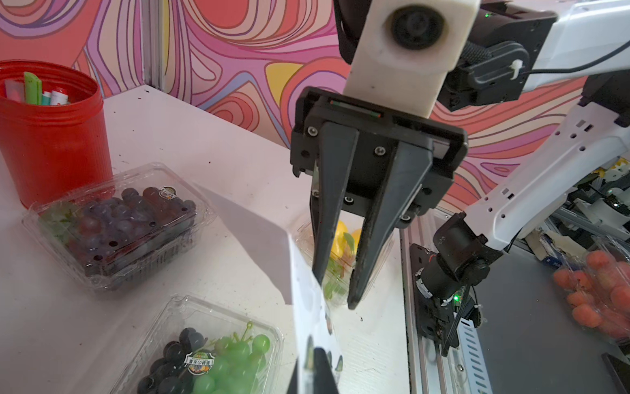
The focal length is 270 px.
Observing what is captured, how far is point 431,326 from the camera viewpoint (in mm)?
434

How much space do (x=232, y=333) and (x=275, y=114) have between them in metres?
0.57

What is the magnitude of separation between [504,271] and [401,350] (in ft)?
1.31

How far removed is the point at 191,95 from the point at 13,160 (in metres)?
0.50

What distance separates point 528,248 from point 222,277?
815 mm

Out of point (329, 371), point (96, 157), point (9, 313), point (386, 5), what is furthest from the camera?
point (96, 157)

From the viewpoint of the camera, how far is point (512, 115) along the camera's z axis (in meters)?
0.62

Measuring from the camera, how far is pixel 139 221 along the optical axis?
0.32 m

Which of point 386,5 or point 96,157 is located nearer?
point 386,5

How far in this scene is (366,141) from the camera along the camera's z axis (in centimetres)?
15.0

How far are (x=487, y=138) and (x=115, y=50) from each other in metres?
0.87

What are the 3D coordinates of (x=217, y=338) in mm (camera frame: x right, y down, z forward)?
(-103, 139, 278)

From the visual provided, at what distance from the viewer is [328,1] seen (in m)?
0.59

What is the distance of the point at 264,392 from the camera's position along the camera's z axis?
0.812 ft

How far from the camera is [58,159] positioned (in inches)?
12.72

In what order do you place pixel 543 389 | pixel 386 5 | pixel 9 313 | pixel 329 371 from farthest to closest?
pixel 543 389, pixel 9 313, pixel 386 5, pixel 329 371

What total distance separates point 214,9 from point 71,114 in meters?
0.47

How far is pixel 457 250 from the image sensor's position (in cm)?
41.7

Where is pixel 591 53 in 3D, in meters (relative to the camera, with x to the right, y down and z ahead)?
(0.249, -0.120, 0.255)

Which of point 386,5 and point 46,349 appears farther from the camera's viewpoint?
point 46,349

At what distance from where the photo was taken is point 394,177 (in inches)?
5.61

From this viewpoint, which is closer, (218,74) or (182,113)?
(182,113)

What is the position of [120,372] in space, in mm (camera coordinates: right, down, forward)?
(-197, 167, 264)
